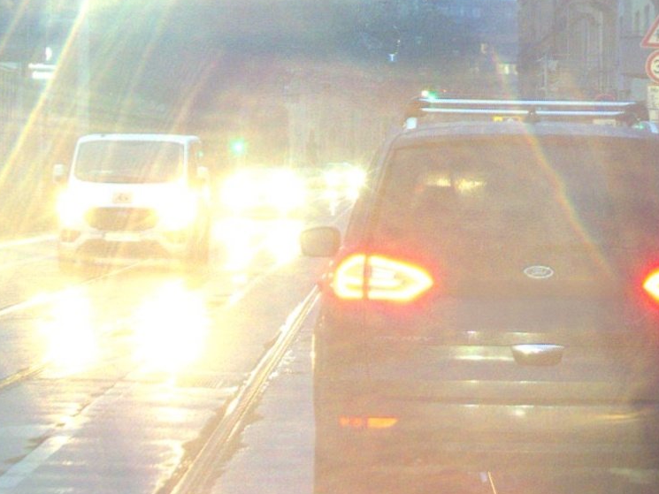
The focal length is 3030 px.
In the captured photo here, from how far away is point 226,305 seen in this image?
12.0 m

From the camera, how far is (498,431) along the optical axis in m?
11.9

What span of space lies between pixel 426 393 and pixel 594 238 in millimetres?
898

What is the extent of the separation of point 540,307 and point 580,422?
48 cm

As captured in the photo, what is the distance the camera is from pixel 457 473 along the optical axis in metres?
11.9

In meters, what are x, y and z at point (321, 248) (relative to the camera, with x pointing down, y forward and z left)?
(0.01, 11.90, 0.03)

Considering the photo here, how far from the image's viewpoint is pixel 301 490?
11.9m

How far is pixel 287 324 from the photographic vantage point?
1198 cm

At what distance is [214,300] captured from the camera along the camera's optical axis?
465 inches

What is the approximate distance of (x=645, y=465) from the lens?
11.8 m

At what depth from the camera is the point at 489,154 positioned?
39.0 feet

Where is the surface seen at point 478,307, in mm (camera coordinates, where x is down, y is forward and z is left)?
(237, 11995, -592)

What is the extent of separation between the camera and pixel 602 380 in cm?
1187

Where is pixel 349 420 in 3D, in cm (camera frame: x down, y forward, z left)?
(68, 1190, -8)

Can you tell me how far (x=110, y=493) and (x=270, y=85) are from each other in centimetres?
170

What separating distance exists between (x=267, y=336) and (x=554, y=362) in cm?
115

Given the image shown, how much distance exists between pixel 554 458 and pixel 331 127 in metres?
1.56

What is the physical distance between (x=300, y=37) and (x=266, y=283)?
0.97 metres
